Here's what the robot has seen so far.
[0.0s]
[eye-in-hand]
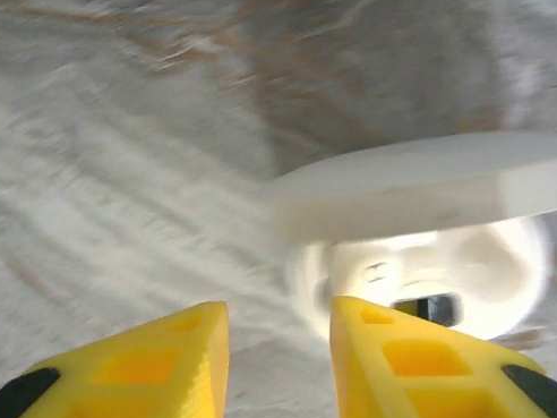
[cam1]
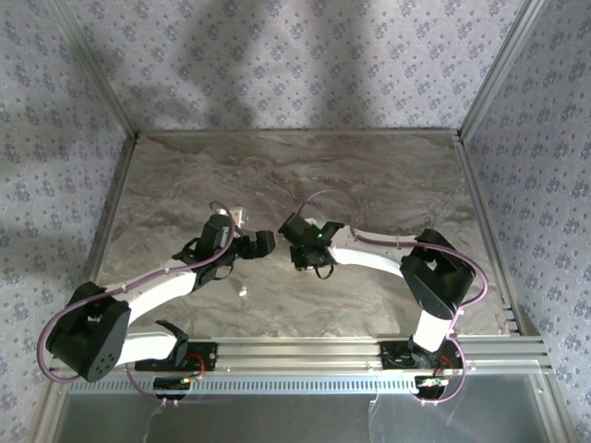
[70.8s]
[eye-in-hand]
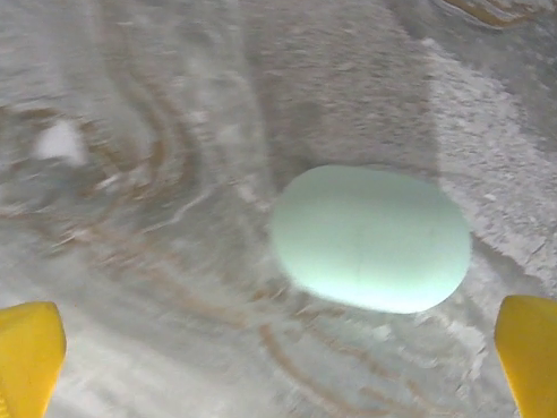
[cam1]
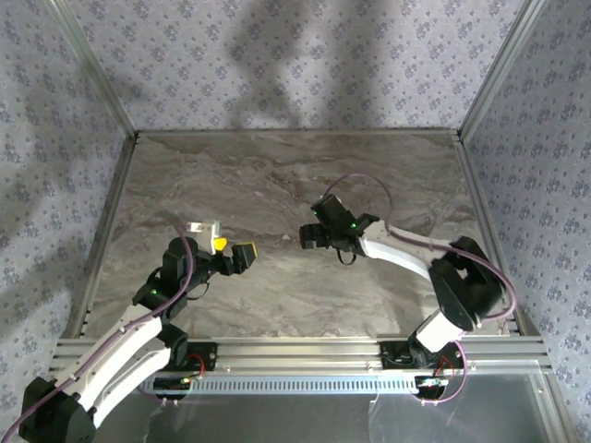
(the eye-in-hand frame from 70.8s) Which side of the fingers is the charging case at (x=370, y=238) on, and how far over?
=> 27 mm right
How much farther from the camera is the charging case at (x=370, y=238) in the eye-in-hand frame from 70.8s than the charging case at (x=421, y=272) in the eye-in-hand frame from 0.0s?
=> 24 mm
